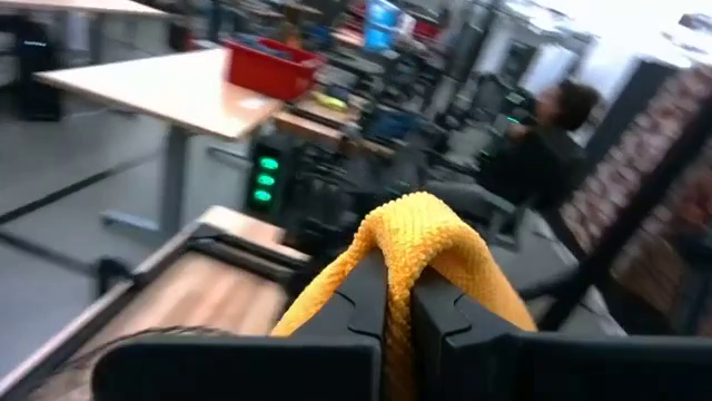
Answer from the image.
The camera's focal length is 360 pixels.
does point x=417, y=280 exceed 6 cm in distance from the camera yes
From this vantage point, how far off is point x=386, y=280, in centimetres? 8.3 cm
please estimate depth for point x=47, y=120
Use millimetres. 2843 mm
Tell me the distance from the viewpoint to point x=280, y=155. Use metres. 2.293 m
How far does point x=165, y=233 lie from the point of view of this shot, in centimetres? 192.6 cm
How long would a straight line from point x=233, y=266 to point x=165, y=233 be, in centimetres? 141.8 cm
